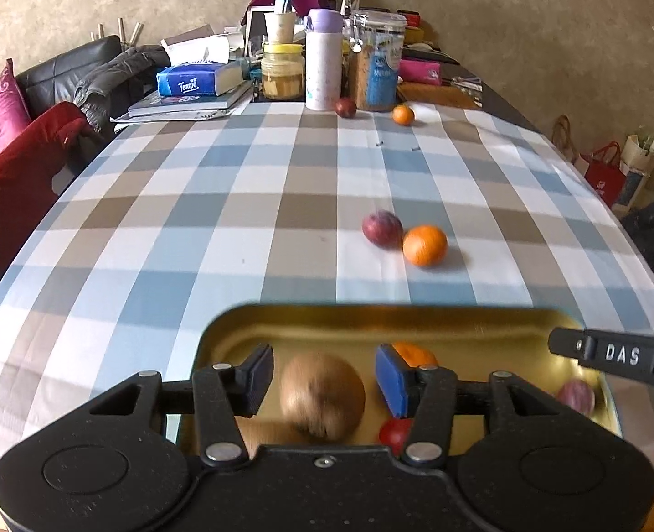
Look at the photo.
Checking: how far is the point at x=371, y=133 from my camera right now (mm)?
507 millimeters
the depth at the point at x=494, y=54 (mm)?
1340 millimeters
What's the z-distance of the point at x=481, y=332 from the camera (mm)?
252 millimeters
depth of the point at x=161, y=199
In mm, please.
376 millimeters
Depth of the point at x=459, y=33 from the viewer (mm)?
1293 millimeters
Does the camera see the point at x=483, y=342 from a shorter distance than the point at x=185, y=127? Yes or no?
yes
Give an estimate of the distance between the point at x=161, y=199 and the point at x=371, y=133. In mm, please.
328 millimeters
